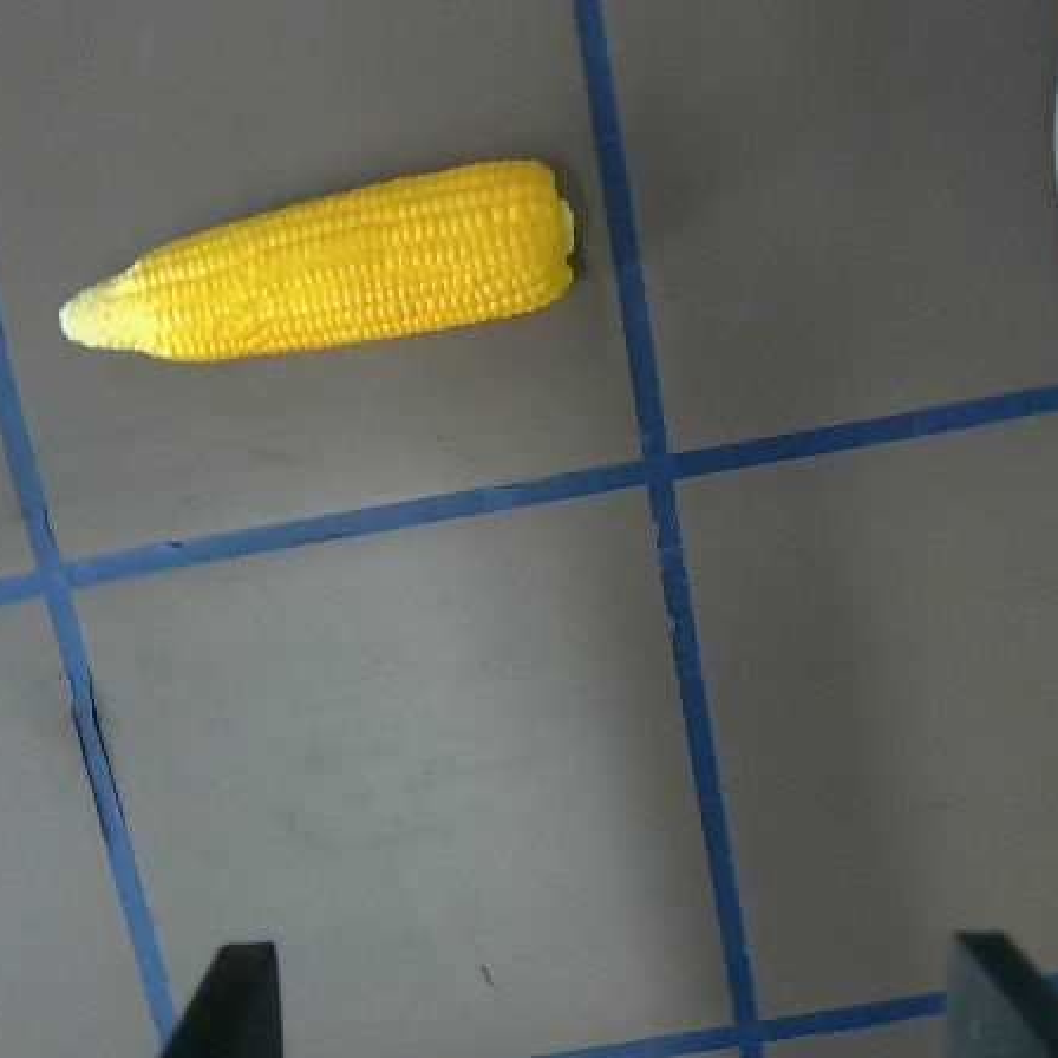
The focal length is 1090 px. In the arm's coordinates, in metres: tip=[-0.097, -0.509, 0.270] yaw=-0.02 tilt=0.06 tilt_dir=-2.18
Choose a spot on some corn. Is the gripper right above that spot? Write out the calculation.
Corn: at (461, 246)
Spot straight below the gripper: (574, 611)
Gap right in the image ≈ -0.038 m
Gap up in the image ≈ 0.131 m
Image right, in the arm's axes = (cos(yaw), sin(yaw)) = (cos(-0.02), sin(-0.02)) = (1.000, -0.020)
Image up, in the arm's axes = (-sin(yaw), cos(yaw)) = (0.020, 1.000)
Move = gap right * image right + gap up * image up = -0.038 * (1.000, -0.020) + 0.131 * (0.020, 1.000) = (-0.035, 0.132) m
New position = tip + move = (-0.097, -0.509) + (-0.035, 0.132) = (-0.132, -0.377) m
Distance to move = sqrt((-0.035)^2 + 0.132^2) = 0.137 m
Lined up (within 0.02 m)? 0.137 >= 0.02, so no
